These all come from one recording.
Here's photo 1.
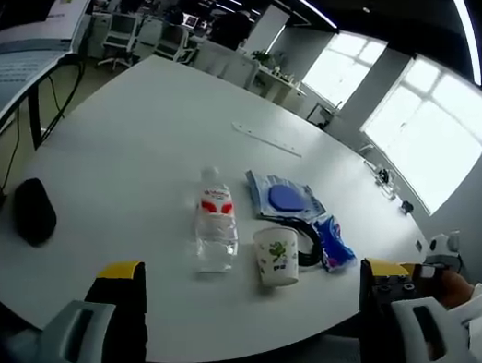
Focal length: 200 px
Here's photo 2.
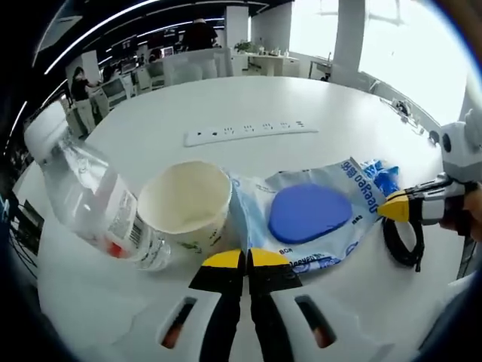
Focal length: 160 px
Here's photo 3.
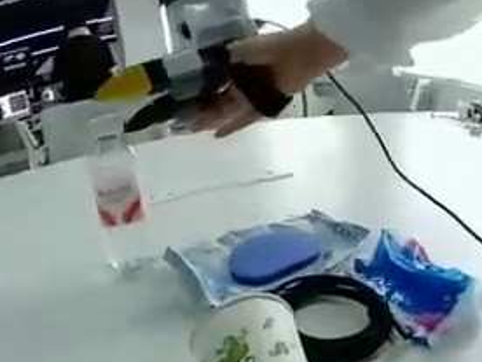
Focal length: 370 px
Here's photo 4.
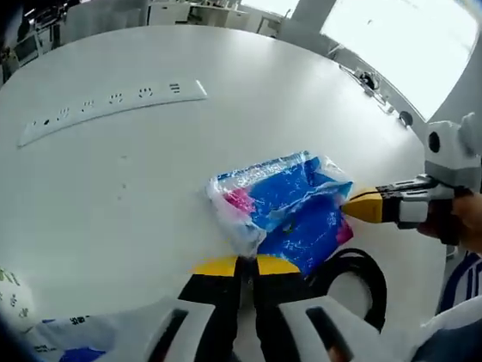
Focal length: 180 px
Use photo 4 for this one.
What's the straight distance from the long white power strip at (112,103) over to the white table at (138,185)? 13.4 cm
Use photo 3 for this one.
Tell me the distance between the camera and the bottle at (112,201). 35.7 cm
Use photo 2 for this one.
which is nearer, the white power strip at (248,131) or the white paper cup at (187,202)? the white paper cup
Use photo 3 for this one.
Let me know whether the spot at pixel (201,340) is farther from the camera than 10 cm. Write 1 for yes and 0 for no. 1
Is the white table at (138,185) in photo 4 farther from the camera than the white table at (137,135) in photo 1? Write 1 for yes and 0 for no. 0
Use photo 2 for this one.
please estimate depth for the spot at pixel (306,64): 266.3 cm
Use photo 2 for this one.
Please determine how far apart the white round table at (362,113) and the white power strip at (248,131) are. 52.2 cm
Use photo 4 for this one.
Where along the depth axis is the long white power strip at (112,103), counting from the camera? 17.0 cm
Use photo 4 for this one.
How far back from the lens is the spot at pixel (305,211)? 14.6 cm
